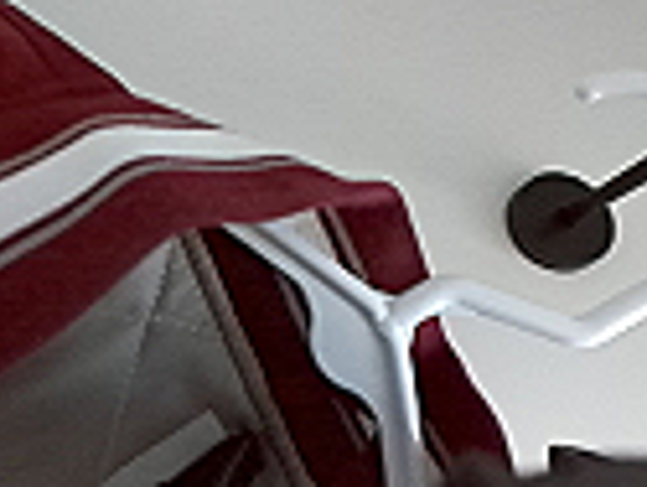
> Identify whichever of the point at (251, 80) and the point at (137, 215) lies farther from the camera.
point at (251, 80)
> Work out how far the point at (256, 64) is from the camera's viewpoint. Report lengths in metres.
0.214
> What is the depth value of the point at (54, 246) in metres?
0.087
> What margin of depth does the point at (406, 28) have over the point at (370, 271) in metres?
0.092
> How distant is the point at (370, 271) from the point at (54, 246) in metres?
0.080
> Please estimate how far the point at (406, 28) lies from the point at (256, 64). Report lengths in metres.
0.074
> What distance is there between the point at (137, 215) and the point at (302, 344) in metres?
0.057
